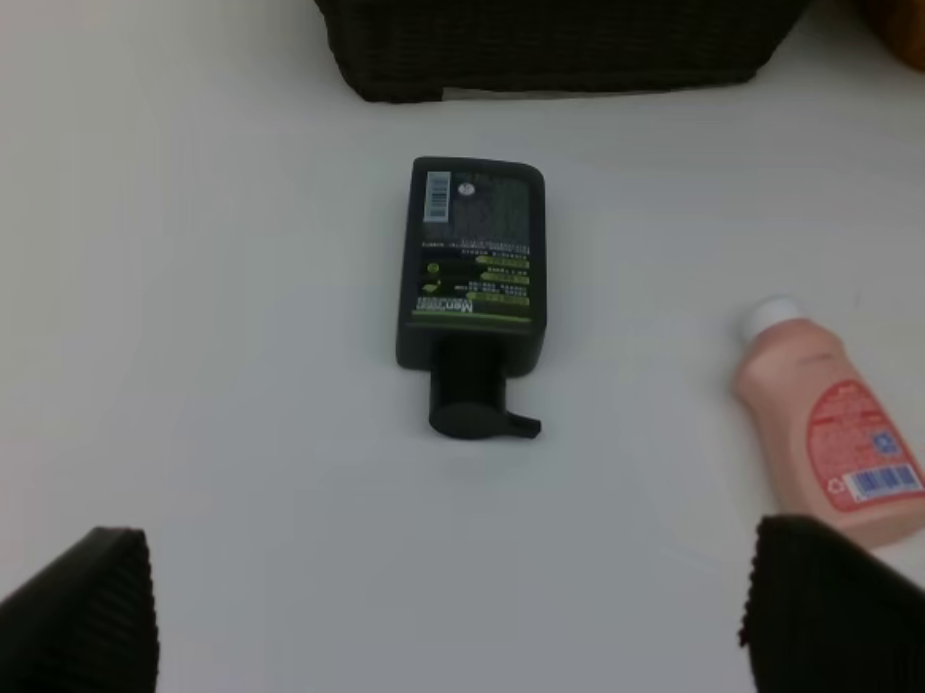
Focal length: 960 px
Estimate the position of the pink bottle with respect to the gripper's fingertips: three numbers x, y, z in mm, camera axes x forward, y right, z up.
(253, 158, -26)

